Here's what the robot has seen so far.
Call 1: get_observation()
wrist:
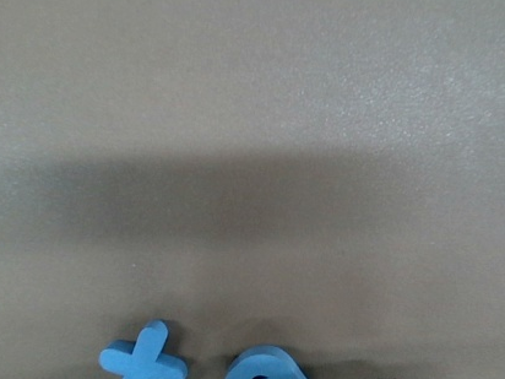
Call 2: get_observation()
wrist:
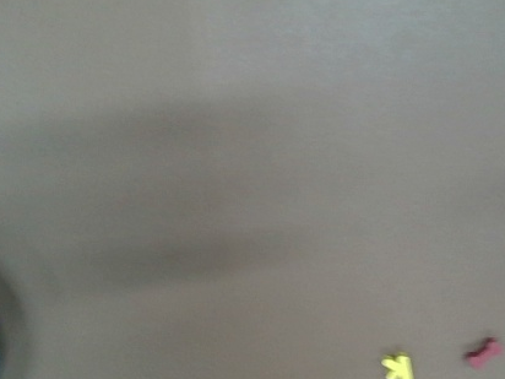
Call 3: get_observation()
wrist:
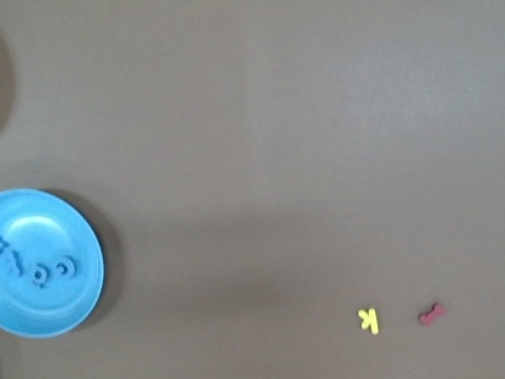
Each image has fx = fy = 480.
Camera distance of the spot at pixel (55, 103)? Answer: 64.5 cm
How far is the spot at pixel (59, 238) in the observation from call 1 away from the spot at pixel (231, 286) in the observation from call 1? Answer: 6.2 cm
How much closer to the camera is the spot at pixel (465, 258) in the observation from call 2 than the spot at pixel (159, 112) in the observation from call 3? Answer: 22.8 cm
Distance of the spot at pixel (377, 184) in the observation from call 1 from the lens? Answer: 15.5 cm
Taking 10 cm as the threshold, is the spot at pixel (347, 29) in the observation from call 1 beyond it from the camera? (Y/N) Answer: Y
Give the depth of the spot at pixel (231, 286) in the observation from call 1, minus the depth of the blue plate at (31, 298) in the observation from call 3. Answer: -50.3 cm
